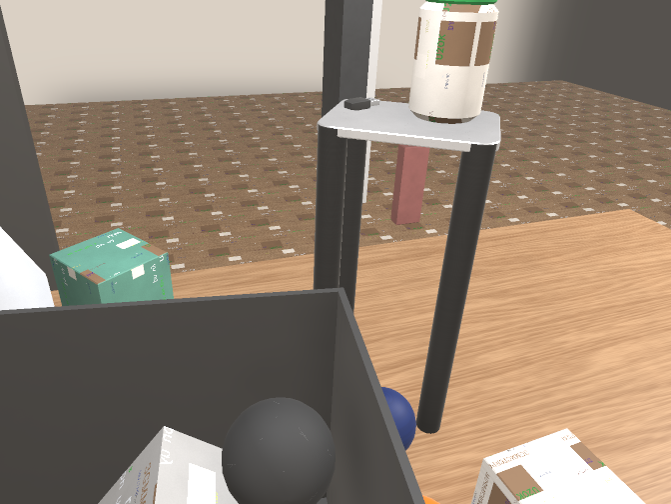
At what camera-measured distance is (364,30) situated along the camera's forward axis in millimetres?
2139

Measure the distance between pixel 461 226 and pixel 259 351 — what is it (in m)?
0.188

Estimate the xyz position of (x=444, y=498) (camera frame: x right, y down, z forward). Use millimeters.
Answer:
(97, 220, 468)

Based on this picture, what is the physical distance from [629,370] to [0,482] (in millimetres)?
654

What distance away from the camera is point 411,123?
0.428 metres

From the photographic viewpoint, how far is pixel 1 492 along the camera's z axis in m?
0.383

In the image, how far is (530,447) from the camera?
0.369 metres

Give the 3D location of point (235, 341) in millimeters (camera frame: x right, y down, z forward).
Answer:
(-70, 62, 356)

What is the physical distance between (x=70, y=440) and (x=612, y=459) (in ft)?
1.606

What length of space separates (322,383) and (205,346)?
0.309 ft

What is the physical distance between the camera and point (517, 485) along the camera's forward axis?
34.2 cm

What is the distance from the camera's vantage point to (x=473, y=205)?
0.409 meters

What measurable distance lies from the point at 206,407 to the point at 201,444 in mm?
51

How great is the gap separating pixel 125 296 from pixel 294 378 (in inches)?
6.41

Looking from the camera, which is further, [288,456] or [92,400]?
[92,400]

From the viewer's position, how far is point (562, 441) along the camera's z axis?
1.233 feet

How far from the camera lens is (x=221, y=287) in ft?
2.449

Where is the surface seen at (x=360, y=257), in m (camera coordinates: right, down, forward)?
(0.041, 0.009, 0.843)

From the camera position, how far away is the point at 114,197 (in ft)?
8.448
